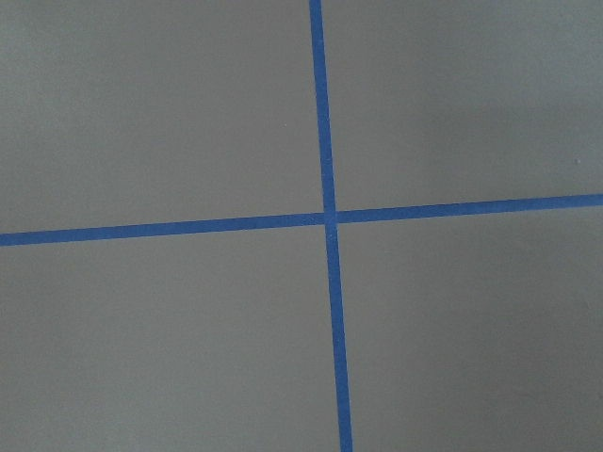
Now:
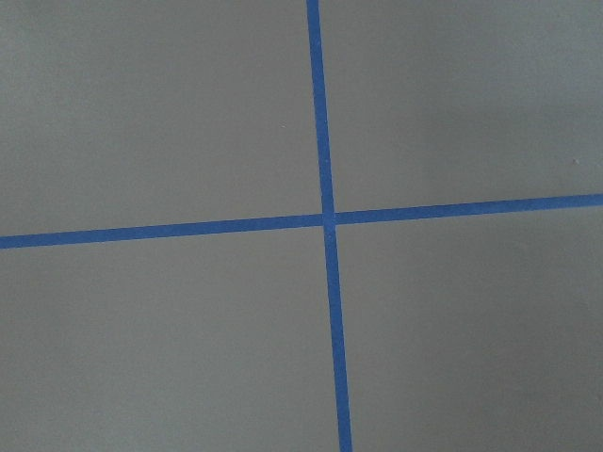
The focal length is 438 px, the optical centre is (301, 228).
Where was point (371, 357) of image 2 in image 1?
[372, 356]
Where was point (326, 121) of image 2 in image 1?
[328, 120]
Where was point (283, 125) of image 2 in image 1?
[285, 124]
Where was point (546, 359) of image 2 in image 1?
[547, 358]
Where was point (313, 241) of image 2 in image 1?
[314, 240]
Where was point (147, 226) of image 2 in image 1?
[148, 224]
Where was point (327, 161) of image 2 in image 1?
[329, 160]
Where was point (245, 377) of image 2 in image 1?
[246, 375]
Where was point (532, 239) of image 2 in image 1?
[534, 239]
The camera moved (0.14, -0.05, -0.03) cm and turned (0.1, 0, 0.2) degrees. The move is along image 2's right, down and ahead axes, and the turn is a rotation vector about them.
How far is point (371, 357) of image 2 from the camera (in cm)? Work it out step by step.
Match in image 1: (372, 356)
Lens distortion: small
Without the rotation = (372, 356) rotated by (-0.1, 0, -0.2) degrees = (372, 357)
Parallax in x = 372 - 371 = 1 px, too small to triangulate
Estimated depth ≈ 35.4 cm
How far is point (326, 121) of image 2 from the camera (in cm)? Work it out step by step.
Match in image 1: (328, 120)
Lens distortion: small
Without the rotation = (328, 120) rotated by (-0.1, 0, -0.2) degrees = (328, 121)
Parallax in x = 328 - 326 = 2 px, too small to triangulate
Estimated depth ≈ 36.1 cm
